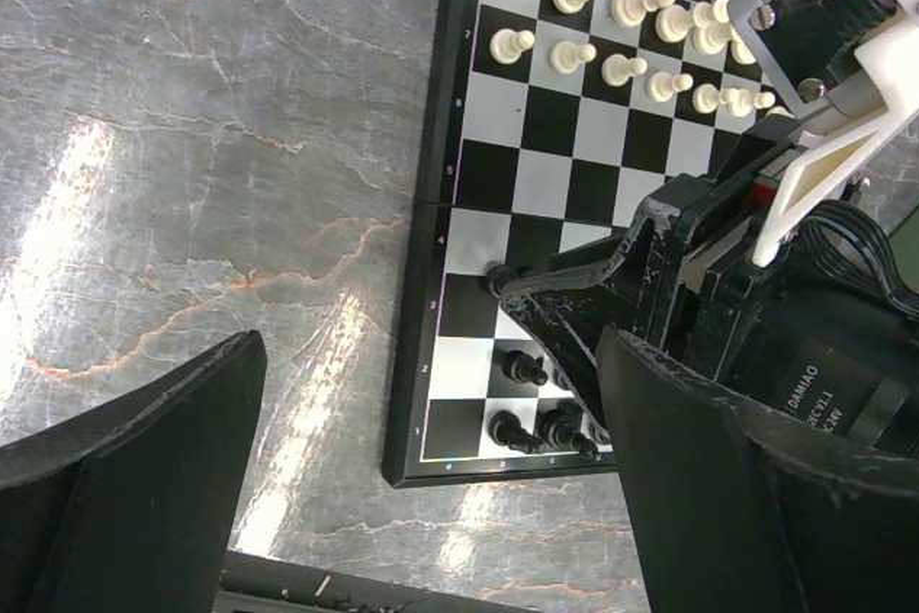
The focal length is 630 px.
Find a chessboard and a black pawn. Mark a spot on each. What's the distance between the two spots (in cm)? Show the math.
Chessboard: at (553, 144), depth ≈ 32.0 cm
Black pawn: at (507, 432), depth ≈ 32.7 cm
Gap across the image ≈ 15.0 cm
Depth gap = 32.7 - 32.0 = 0.7 cm
Total distance = √(gap across the image² + depth gap²) = √(15.0² + 0.7²) = 15.0 cm
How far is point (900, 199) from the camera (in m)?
0.467
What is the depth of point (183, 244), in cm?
27.2
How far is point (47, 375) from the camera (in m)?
0.257
